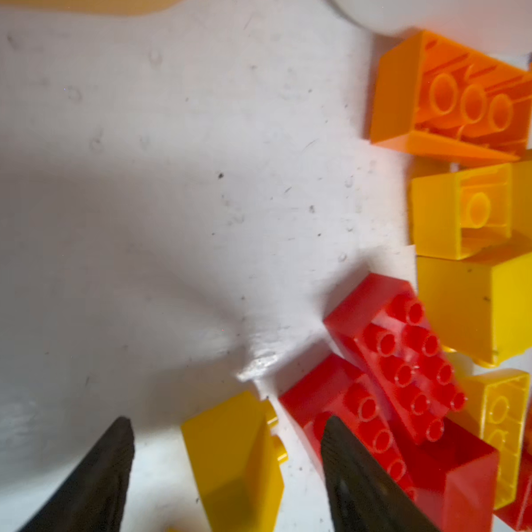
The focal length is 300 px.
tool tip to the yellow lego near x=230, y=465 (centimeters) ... 0.9
